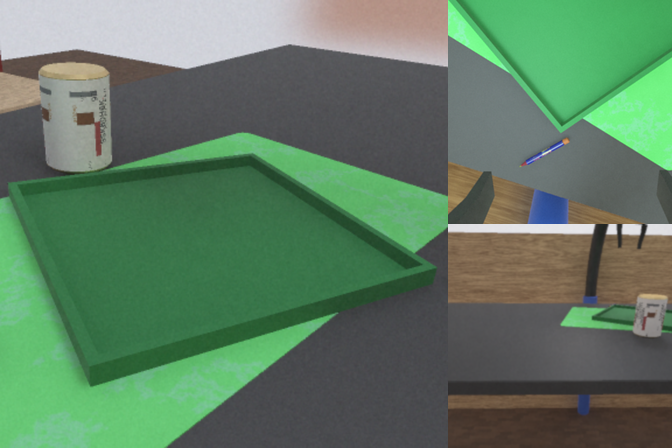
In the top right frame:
1. Looking at this photo, what's the depth of the tray seen at (x=587, y=32)? Report lengths in centimeters.
around 37.3 cm
2. i need the depth for the pen seen at (x=545, y=152)
Report lengths in centimeters.
around 44.0 cm
3. Give me the range from the camera to the point at (x=654, y=131). Report lengths in centimeters.
around 42.6 cm
4. ok so the point at (x=496, y=222) and the point at (x=632, y=4), which one is further away from the camera in this shot
the point at (x=496, y=222)
5. Need to know the nearer one: the point at (x=564, y=27) or the point at (x=460, y=136).
the point at (x=564, y=27)
6. At what distance from the camera does the point at (x=606, y=34) appear? Report lengths in centimeters.
around 37.3 cm
